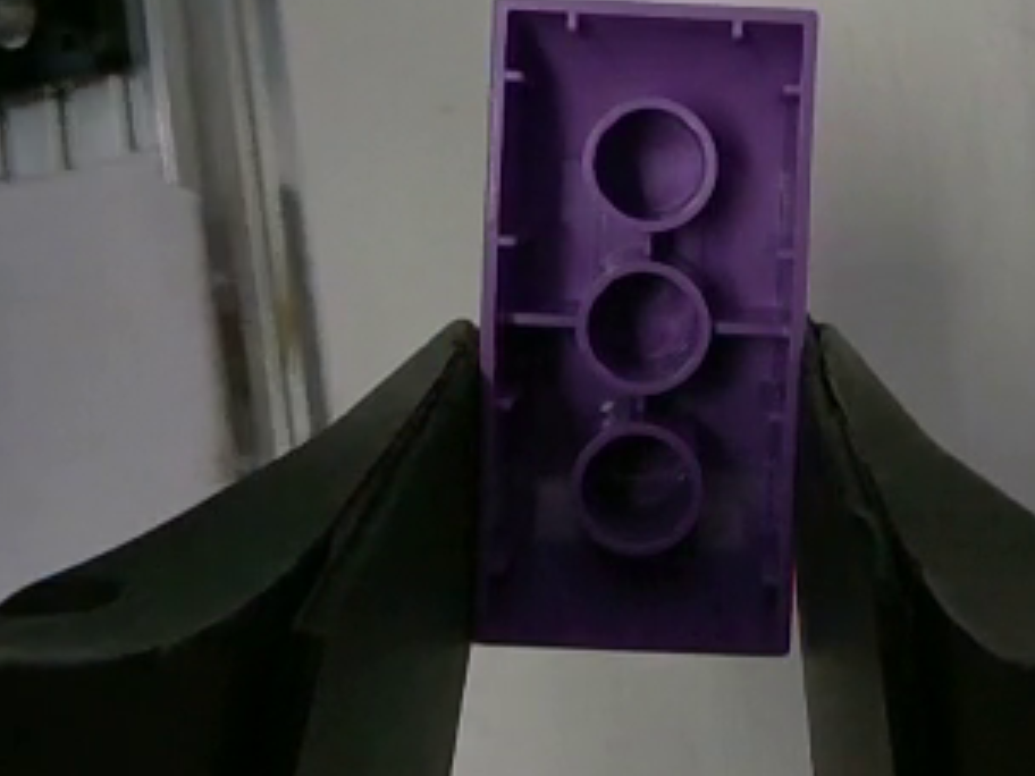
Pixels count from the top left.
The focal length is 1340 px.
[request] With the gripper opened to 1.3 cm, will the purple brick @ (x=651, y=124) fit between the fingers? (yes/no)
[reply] No.
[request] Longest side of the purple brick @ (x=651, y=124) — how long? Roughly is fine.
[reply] It measures roughly 7 cm.
